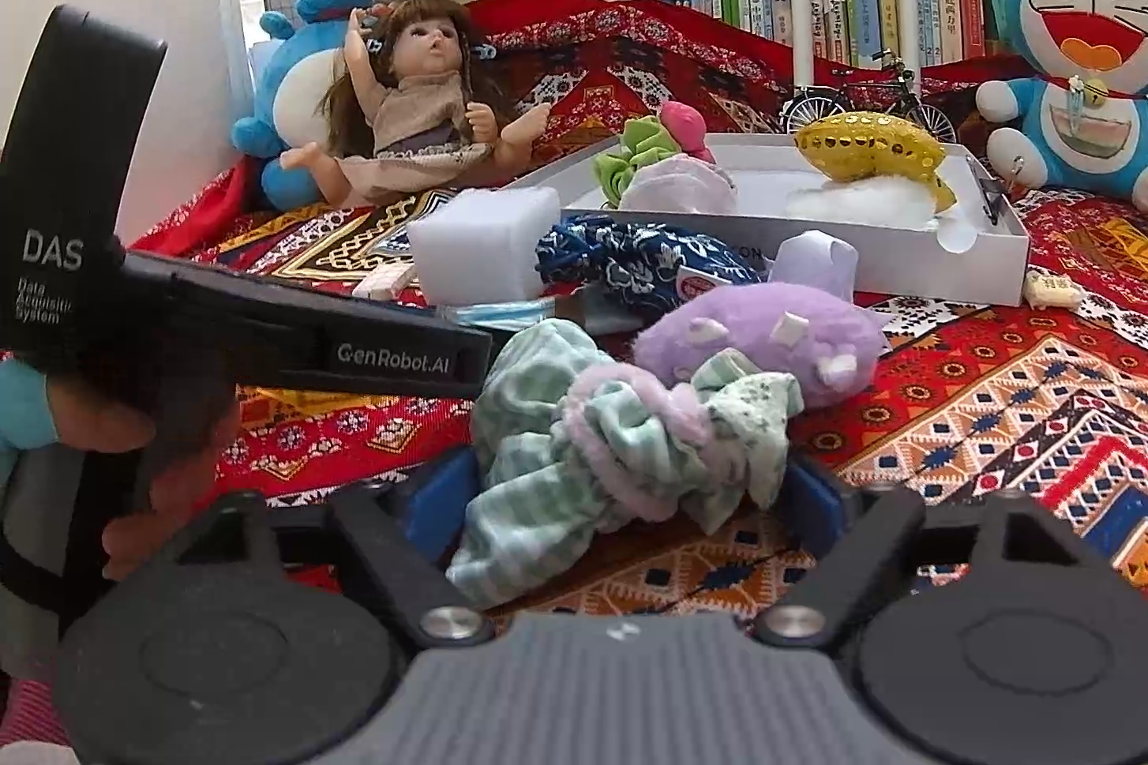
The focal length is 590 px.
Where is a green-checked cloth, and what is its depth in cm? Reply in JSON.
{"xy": [617, 449], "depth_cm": 11.9}
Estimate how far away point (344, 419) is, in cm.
21.0
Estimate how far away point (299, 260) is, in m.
0.40
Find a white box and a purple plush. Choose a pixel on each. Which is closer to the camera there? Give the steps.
White box: at (892, 254), depth ≈ 24.5 cm
Purple plush: at (757, 333), depth ≈ 15.6 cm
Comparison: 15.6 < 24.5
Closer: purple plush
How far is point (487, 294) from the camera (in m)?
0.27
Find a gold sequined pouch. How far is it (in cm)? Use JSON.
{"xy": [868, 148], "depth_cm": 27.3}
